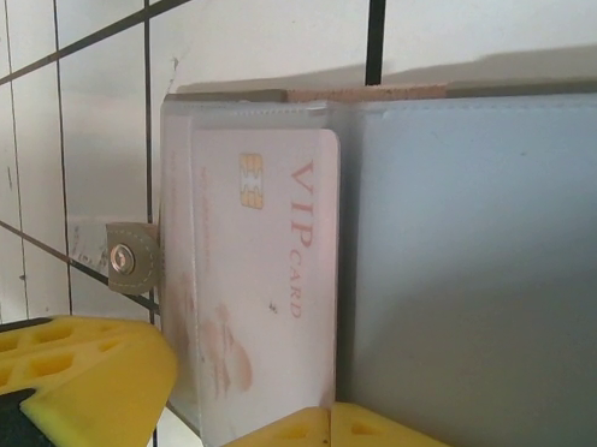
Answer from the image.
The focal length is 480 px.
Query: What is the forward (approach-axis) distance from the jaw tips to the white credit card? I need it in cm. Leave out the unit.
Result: 2.5
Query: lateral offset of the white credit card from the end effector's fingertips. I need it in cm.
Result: 1.3 to the left
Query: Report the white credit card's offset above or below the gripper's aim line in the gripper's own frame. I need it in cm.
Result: 4.2 up
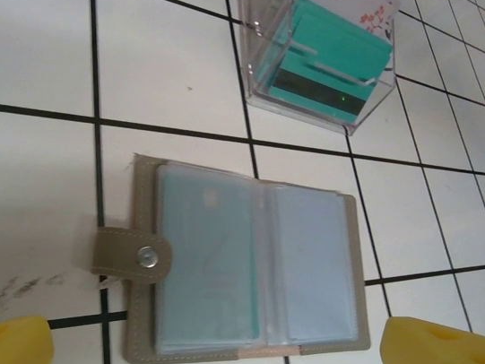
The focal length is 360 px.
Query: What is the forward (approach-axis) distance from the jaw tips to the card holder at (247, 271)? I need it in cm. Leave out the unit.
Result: 8.7
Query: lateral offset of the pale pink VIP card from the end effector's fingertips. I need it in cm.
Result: 11.0 to the right
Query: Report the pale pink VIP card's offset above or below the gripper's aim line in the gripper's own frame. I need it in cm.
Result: 8.7 up
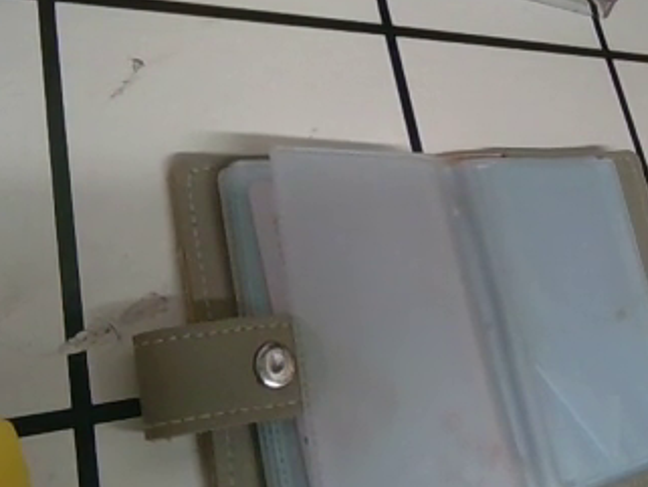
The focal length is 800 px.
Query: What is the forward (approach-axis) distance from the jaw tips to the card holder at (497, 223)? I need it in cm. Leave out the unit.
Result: 12.7
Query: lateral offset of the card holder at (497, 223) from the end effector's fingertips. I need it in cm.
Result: 2.4 to the right
